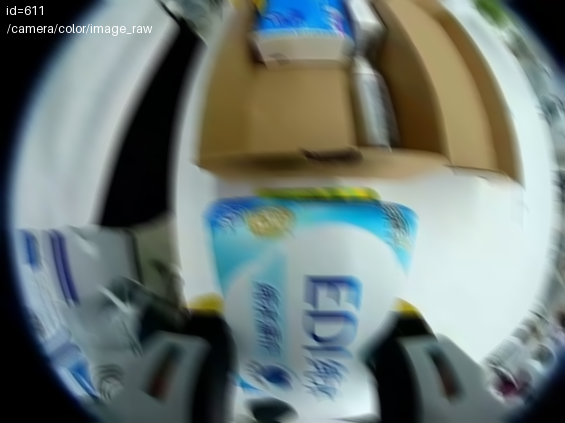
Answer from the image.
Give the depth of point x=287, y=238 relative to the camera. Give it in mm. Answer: 66
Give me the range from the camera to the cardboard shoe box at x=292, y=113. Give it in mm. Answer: 171
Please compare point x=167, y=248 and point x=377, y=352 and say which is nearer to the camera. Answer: point x=377, y=352
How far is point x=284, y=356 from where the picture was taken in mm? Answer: 63
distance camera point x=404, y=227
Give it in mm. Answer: 65
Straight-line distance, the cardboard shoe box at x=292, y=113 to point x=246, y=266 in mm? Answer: 162
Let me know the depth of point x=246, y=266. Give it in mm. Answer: 67
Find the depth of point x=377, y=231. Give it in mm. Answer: 63
